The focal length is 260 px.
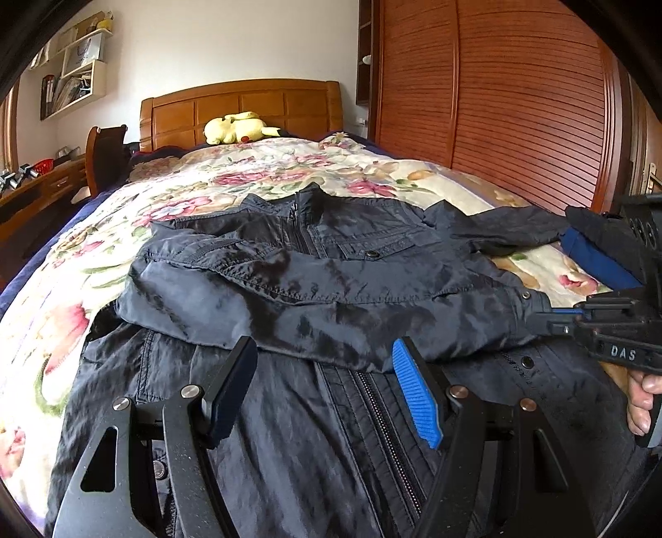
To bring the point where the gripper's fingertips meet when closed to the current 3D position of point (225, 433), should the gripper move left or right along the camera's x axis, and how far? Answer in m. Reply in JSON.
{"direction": "left", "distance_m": 0.031}

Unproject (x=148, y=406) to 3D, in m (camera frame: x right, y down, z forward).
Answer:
(-0.060, 0.044, 0.063)

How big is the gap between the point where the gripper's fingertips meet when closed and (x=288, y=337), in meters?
0.071

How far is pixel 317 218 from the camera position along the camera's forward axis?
1.392ft

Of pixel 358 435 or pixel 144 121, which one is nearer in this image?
pixel 358 435

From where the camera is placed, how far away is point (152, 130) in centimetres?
117.0

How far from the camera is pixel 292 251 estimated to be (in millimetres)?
334

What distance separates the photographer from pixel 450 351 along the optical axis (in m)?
0.177

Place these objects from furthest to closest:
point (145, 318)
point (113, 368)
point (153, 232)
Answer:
point (153, 232) → point (145, 318) → point (113, 368)

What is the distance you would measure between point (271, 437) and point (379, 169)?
773 mm

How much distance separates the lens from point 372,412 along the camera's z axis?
145 millimetres

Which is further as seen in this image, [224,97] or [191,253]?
[224,97]

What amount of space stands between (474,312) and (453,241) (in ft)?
0.549

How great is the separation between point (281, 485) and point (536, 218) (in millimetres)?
615

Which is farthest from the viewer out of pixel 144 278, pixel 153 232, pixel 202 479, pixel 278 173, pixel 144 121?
pixel 144 121

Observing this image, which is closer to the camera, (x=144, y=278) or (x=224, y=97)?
(x=144, y=278)

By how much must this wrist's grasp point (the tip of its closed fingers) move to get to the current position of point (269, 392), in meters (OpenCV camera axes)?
(-0.037, 0.044, 0.027)

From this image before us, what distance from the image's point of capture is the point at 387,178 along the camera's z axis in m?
0.680

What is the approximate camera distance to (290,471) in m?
0.109

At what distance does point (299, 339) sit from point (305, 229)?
241mm

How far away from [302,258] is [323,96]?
1679mm

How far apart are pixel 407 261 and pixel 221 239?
0.238 m

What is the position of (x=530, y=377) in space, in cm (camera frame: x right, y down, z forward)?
(17.8, 8.6, 15.3)

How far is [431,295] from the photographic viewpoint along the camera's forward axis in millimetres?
237

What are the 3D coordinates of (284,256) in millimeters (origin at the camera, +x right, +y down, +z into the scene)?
(-47, -24, 304)

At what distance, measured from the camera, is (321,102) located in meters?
1.464

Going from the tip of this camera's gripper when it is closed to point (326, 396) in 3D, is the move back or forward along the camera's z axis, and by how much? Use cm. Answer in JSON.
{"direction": "forward", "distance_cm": 2.6}
